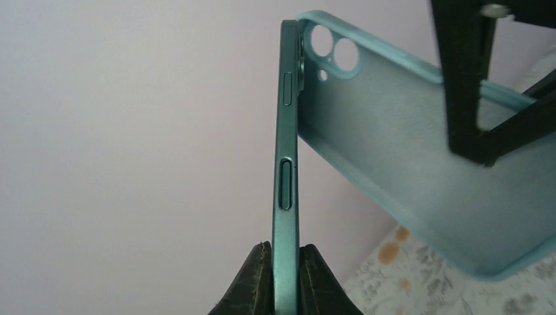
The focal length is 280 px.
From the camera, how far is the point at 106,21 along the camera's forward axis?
372mm

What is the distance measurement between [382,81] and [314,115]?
0.05m

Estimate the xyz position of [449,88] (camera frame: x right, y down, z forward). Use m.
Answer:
(0.061, -0.024, 0.101)

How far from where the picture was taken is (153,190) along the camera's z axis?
16.92 inches

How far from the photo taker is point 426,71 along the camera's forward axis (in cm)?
11.2

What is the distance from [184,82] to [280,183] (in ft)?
1.20

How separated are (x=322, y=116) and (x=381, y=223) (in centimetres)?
38.7

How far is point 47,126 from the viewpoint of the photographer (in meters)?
0.38

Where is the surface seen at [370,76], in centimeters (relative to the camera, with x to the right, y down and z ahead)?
(4.3, -3.7, 13.2)

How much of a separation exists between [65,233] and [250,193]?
0.28 metres

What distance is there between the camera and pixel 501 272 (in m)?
0.13

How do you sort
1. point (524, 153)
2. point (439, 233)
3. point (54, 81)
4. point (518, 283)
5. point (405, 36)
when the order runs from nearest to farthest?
1. point (524, 153)
2. point (439, 233)
3. point (518, 283)
4. point (54, 81)
5. point (405, 36)

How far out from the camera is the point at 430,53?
0.45 metres

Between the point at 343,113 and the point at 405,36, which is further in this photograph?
the point at 405,36

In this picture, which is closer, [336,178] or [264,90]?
[264,90]

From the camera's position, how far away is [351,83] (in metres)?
0.14

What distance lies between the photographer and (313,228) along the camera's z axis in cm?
47.9

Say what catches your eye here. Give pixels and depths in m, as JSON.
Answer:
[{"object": "phone", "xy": [286, 164], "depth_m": 0.090}]
